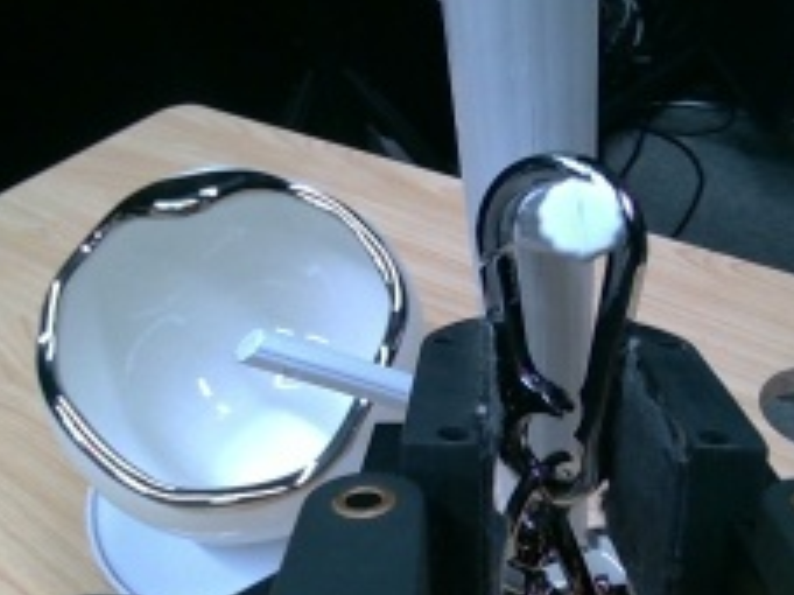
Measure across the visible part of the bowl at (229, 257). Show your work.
True size ≈ 12.5 cm
Edge pixels: (92, 483), (359, 215)
Size in the image = √((359 − 92)² + (483 − 215)²) = 378 px
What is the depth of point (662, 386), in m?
0.086
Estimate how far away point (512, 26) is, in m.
0.100
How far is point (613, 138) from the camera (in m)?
1.735
